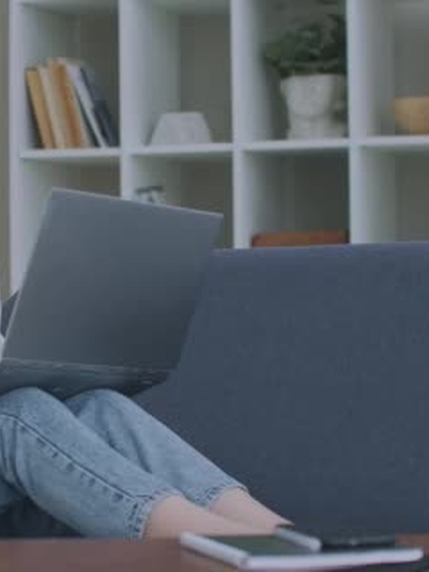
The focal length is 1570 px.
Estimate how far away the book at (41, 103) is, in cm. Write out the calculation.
Edge pixels: (30, 67), (48, 149)
Real span ~ 20.9 cm
Span in the image = sqrt((48 - 30)**2 + (149 - 67)**2) = 84 px
Distance = focal length * real span / span in the image = 1570 * 20.9 / 84 = 390.6 cm
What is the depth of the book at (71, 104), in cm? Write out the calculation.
Edge pixels: (59, 57), (80, 148)
Real span ~ 23.2 cm
Span in the image = sqrt((80 - 59)**2 + (148 - 57)**2) = 93 px
Distance = focal length * real span / span in the image = 1570 * 23.2 / 93 = 391.7 cm
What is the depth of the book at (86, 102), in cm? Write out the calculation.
Edge pixels: (75, 60), (105, 146)
Real span ~ 22.9 cm
Span in the image = sqrt((105 - 75)**2 + (146 - 60)**2) = 91 px
Distance = focal length * real span / span in the image = 1570 * 22.9 / 91 = 395.1 cm
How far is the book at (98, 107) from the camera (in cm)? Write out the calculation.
Edge pixels: (84, 64), (111, 146)
Real span ~ 21.7 cm
Span in the image = sqrt((111 - 84)**2 + (146 - 64)**2) = 86 px
Distance = focal length * real span / span in the image = 1570 * 21.7 / 86 = 396.2 cm
